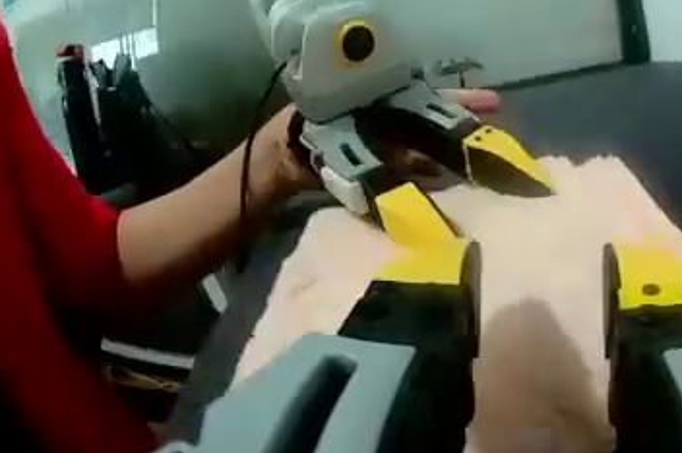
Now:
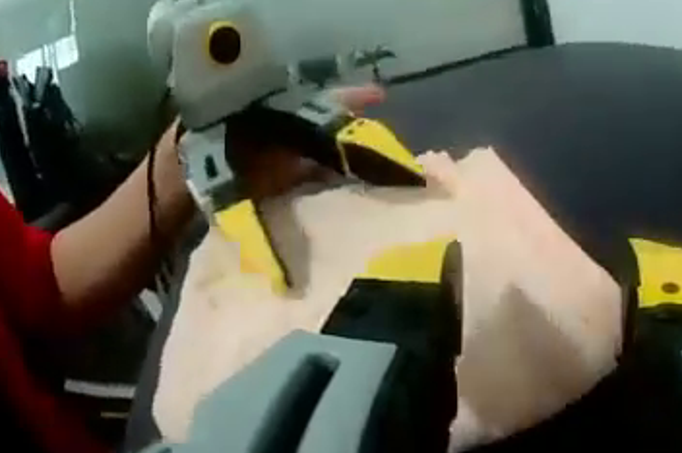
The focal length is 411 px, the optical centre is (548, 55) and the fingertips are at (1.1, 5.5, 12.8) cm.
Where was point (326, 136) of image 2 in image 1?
[454, 139]
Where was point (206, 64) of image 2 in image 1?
[336, 60]
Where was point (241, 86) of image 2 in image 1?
[369, 83]
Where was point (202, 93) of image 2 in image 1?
[329, 87]
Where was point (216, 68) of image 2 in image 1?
[346, 64]
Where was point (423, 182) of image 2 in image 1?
[544, 188]
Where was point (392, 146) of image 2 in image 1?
[514, 151]
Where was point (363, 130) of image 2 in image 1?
[489, 136]
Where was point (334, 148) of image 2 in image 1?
[459, 150]
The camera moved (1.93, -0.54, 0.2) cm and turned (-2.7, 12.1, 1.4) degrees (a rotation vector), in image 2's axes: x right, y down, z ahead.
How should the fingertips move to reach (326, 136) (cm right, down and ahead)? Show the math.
In image 1: (454, 139)
Lens distortion: too large to triangulate
Depth ≈ 20.3 cm
Right of the camera ≈ -12.4 cm
Down from the camera ≈ 4.6 cm
From the fingertips = (right, down, depth) - fingertips = (-12.4, 4.6, 20.3) - (1.1, 5.5, 12.8) = (-13.5, -0.9, 7.5) cm
If I closed now, would that point be between the fingertips? no
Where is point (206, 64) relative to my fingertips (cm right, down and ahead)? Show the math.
In image 1: (336, 60)
Lens distortion: too large to triangulate
Depth ≈ 17.7 cm
Right of the camera ≈ -19.9 cm
Down from the camera ≈ 0.6 cm
From the fingertips = (right, down, depth) - fingertips = (-19.9, 0.6, 17.7) - (1.1, 5.5, 12.8) = (-21.0, -4.9, 4.9) cm
If I closed now, would that point be between the fingertips? no
